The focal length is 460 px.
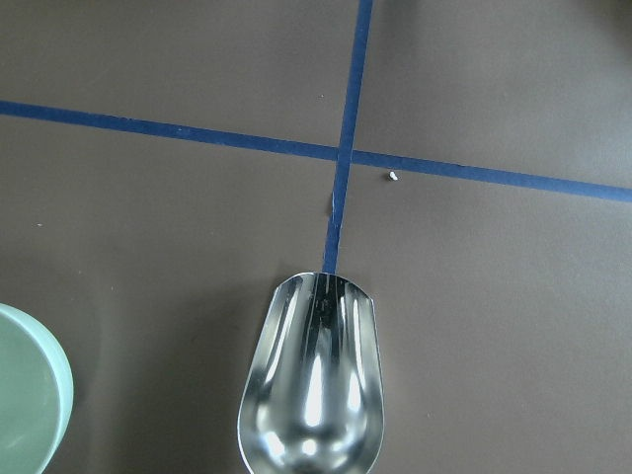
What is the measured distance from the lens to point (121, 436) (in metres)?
0.336

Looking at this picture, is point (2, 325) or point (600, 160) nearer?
point (2, 325)

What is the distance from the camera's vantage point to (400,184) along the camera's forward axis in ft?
1.136

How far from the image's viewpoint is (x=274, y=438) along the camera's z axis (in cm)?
31.6

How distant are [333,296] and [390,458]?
5.19 inches

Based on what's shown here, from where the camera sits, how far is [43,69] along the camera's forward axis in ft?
1.102

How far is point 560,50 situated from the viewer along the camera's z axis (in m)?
0.352

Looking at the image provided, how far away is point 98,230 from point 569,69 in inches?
14.88

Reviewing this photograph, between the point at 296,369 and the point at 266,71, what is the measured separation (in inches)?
8.65

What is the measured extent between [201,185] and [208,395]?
0.157 meters

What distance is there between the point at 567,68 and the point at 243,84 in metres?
0.249

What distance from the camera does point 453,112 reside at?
348 millimetres

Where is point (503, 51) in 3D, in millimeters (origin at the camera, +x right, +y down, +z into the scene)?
(143, -141, 350)

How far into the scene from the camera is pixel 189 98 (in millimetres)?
340

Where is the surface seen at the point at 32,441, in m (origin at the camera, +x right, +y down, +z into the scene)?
(-0.205, 0.149, 0.327)

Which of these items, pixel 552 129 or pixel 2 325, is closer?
pixel 2 325

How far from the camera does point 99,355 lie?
33.6cm

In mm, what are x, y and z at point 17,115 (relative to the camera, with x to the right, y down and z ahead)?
(-221, -89, 335)

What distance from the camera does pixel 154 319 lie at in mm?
338

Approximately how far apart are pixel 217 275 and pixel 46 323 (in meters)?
0.129
